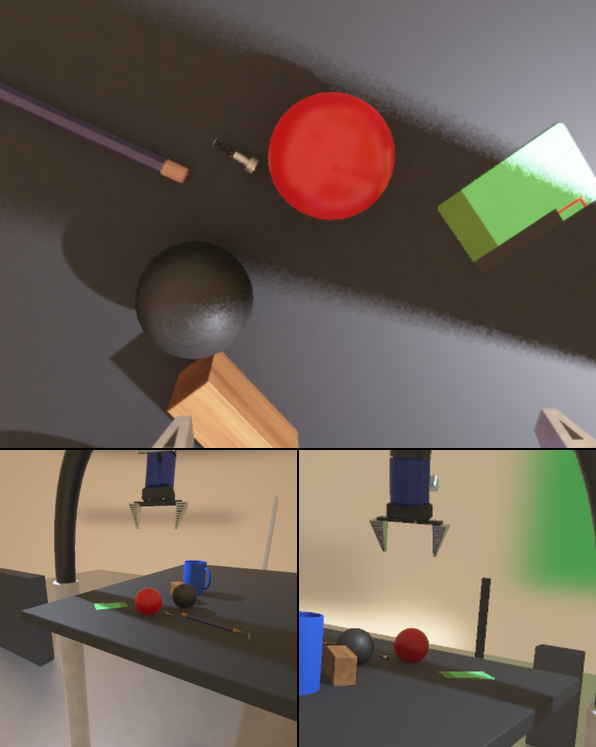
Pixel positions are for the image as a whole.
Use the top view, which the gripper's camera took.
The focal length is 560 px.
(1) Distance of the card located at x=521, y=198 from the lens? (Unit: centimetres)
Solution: 34.3 centimetres
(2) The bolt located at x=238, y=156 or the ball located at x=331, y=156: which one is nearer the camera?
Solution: The ball
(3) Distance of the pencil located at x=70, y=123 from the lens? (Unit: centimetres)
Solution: 31.6 centimetres
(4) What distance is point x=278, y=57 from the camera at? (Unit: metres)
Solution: 0.317 metres
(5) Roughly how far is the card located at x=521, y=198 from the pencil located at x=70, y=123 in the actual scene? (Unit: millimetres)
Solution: 267 millimetres
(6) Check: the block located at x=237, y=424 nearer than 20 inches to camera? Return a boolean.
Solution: True
